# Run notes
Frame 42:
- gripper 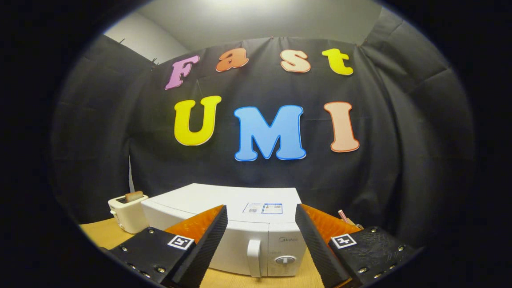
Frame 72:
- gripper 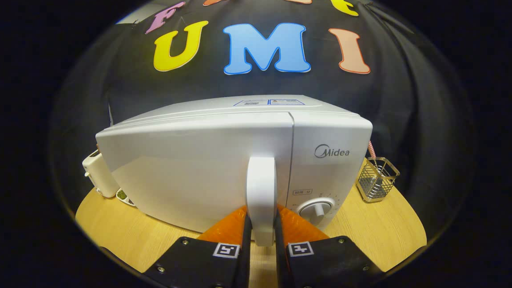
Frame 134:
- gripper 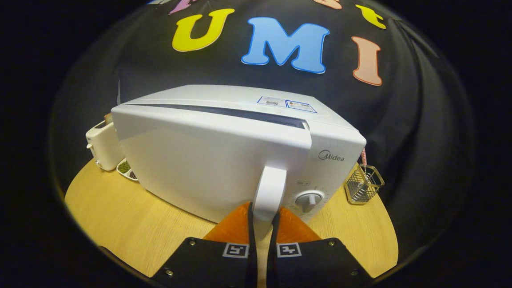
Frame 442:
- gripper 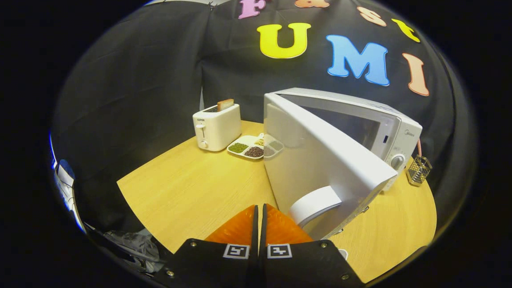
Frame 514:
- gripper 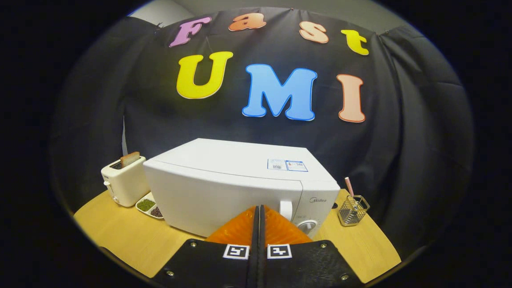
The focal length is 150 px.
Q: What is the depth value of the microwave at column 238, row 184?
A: It's 0.218 m away.
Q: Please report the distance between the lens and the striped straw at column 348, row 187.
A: About 0.372 m from the camera.
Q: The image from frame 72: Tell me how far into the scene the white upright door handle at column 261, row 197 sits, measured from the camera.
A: It's 0.096 m away.
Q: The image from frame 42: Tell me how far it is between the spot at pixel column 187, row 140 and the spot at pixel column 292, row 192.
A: Approximately 0.668 m.
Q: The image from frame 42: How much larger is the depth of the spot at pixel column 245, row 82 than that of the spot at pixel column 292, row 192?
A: The spot at pixel column 245, row 82 is farther by 0.402 m.
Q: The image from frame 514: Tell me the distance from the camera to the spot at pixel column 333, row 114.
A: It's about 0.629 m away.
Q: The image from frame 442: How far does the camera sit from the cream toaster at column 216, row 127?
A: Roughly 0.520 m from the viewpoint.
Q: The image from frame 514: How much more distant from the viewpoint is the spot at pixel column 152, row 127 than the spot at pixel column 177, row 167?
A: 0.487 m farther.
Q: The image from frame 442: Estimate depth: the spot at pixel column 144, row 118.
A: Roughly 0.682 m from the viewpoint.
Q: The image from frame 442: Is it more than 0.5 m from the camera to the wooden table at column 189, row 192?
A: no
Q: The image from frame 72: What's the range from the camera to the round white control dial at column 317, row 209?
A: Roughly 0.125 m from the viewpoint.
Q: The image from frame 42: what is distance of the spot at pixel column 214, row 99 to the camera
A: 0.804 m.
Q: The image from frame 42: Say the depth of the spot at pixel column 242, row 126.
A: 0.733 m, roughly.
